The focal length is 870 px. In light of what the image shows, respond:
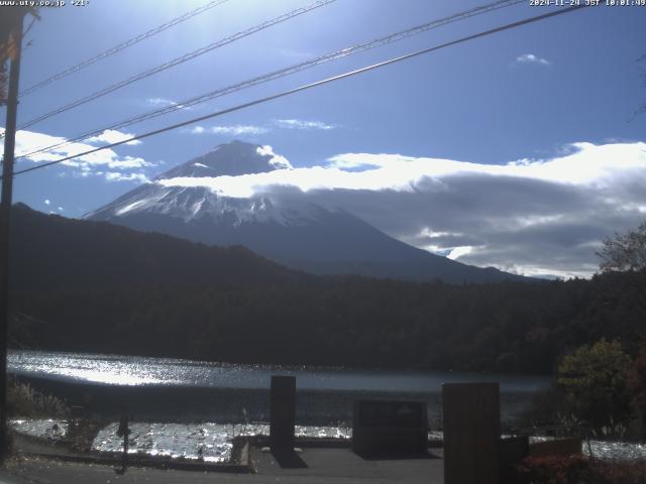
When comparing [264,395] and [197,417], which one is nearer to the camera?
[197,417]

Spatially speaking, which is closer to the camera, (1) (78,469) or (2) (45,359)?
(1) (78,469)

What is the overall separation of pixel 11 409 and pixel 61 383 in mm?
27241

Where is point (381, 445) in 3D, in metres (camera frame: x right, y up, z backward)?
(1.32, -4.64, -19.80)

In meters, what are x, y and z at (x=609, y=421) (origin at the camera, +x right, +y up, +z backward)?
(9.17, -5.78, -27.84)

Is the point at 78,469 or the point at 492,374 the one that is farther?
the point at 492,374

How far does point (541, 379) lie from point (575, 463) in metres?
54.0

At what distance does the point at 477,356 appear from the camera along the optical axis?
246 ft

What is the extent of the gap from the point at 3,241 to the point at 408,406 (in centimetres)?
965

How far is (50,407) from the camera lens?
27078mm

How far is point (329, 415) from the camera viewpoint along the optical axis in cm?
3797

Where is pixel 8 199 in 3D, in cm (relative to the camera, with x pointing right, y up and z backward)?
(-654, 89, -1806)

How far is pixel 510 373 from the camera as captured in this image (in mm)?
69812

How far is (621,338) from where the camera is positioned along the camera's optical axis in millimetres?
37719

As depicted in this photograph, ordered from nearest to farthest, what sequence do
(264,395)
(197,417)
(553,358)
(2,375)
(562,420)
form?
(2,375)
(562,420)
(197,417)
(264,395)
(553,358)

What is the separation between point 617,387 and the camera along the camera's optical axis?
1168 inches

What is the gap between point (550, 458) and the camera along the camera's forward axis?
37.7ft

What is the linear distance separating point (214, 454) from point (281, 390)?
2.39 meters

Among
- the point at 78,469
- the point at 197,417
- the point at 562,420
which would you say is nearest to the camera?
the point at 78,469

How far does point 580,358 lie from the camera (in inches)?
1228

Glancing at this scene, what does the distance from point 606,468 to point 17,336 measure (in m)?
36.6

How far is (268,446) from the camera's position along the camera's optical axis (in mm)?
20328

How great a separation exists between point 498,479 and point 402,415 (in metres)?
8.80
